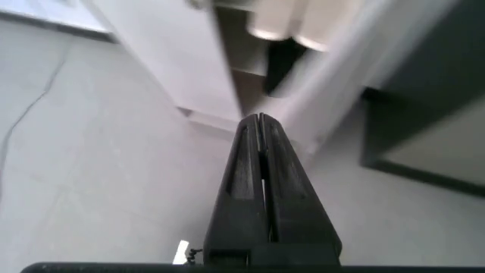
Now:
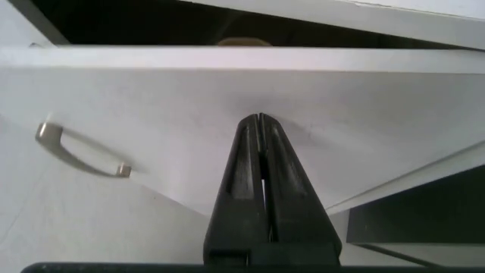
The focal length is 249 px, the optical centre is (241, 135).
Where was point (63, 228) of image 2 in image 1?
[120, 155]
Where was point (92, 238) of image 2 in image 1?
[144, 163]
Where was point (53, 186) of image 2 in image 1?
[109, 123]
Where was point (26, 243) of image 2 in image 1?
[92, 166]
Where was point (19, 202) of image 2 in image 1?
[83, 135]
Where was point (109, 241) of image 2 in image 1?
[158, 165]
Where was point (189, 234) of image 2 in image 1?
[224, 160]
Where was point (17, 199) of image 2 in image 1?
[81, 132]
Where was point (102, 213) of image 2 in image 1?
[151, 143]
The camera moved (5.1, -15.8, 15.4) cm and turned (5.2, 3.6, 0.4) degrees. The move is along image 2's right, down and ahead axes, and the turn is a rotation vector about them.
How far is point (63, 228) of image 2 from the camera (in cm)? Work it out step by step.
In image 1: (120, 155)
Lens distortion: small
Corrected for the turn = (120, 155) rotated by (-5.2, -3.6, -0.4) degrees = (99, 180)
Parallax in y = 180 − 228 = -48 px
Pixels from centre = 180 − 135 = 45 px
Depth = (focal length × move down − pixels from centre × move ahead) / parallax = (249 × (-15.8) − 45 × 15.4) / (-48) = (-3934.2 − 693) / (-48) = -4627.2 / (-48) = 96.4 cm
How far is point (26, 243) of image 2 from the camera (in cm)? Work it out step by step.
In image 1: (92, 166)
Lens distortion: small
Corrected for the turn = (92, 166) rotated by (-5.2, -3.6, -0.4) degrees = (68, 192)
Parallax in y = 192 − 243 = -51 px
Pixels from centre = 192 − 135 = 57 px
Depth = (focal length × move down − pixels from centre × move ahead) / parallax = (249 × (-15.8) − 57 × 15.4) / (-51) = (-3934.2 − 877.8) / (-51) = -4812 / (-51) = 94.4 cm
